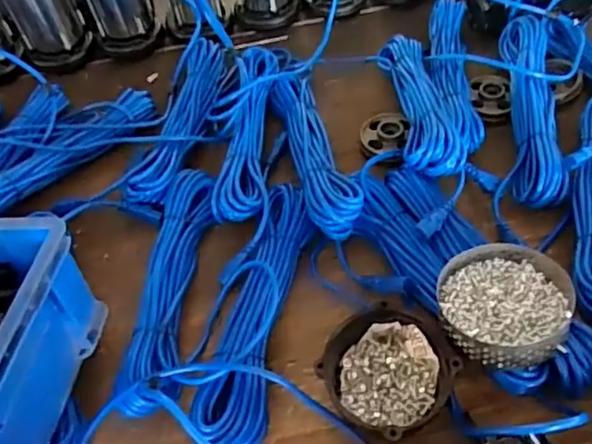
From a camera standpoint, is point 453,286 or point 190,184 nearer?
point 453,286

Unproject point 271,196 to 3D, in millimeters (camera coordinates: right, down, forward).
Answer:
(-32, -34, 807)

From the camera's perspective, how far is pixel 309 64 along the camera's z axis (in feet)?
3.37

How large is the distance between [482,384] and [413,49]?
555mm

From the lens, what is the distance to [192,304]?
791 millimetres

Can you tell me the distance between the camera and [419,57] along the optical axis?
952 millimetres

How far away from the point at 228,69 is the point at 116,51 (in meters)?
0.25

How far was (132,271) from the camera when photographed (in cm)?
86.6

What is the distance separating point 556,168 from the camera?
2.505 feet

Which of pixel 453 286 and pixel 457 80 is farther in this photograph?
pixel 457 80

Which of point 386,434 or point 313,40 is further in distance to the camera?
point 313,40

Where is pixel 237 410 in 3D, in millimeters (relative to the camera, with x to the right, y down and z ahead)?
(-61, 196, 625)

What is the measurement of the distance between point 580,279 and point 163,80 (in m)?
0.78

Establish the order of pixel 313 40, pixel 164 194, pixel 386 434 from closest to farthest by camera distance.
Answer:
1. pixel 386 434
2. pixel 164 194
3. pixel 313 40

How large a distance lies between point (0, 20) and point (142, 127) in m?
0.39

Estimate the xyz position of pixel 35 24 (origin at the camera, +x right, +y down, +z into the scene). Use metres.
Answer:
(-0.459, -0.349, 1.076)

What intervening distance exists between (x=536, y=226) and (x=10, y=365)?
25.32 inches

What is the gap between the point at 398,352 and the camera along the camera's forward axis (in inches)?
25.83

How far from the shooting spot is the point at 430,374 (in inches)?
24.99

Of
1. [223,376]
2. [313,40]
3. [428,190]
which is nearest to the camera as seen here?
[223,376]

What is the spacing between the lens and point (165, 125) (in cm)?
94.3

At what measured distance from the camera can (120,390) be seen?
2.152 feet

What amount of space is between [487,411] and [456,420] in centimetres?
5.6
